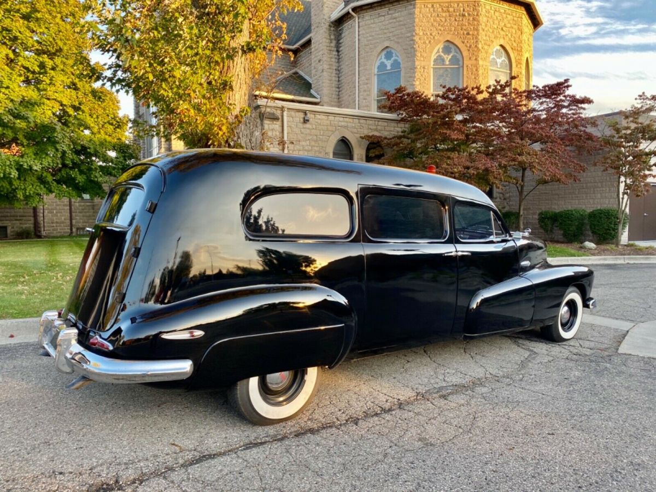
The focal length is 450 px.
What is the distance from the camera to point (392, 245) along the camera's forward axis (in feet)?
12.1

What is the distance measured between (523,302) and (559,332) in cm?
99

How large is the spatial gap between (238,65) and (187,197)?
19.4ft

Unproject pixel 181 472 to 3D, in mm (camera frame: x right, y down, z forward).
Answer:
(-813, 1255, 2512)

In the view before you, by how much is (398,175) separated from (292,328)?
167cm

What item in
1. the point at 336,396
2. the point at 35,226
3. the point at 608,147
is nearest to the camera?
the point at 336,396

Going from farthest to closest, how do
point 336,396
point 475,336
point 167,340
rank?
point 475,336, point 336,396, point 167,340

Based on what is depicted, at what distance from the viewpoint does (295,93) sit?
2072 centimetres

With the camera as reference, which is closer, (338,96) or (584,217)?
(584,217)

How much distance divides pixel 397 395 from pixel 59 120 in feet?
58.6

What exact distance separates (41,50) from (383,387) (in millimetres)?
18508

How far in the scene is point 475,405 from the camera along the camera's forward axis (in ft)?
11.4

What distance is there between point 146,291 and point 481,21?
1932 cm

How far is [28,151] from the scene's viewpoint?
15406 mm

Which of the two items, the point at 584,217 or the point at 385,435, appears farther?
the point at 584,217

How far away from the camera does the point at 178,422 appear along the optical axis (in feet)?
10.3

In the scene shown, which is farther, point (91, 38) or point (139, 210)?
point (91, 38)

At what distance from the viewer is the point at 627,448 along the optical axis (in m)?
2.84

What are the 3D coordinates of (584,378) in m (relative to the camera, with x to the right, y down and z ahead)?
(2.31, 1.19, 4.07)

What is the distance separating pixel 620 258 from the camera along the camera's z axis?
13.7 metres

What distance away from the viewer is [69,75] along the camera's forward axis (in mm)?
16641

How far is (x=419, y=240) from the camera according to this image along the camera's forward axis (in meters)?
3.90

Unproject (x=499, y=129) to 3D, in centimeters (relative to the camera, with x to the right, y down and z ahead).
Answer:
(531, -361, 1405)
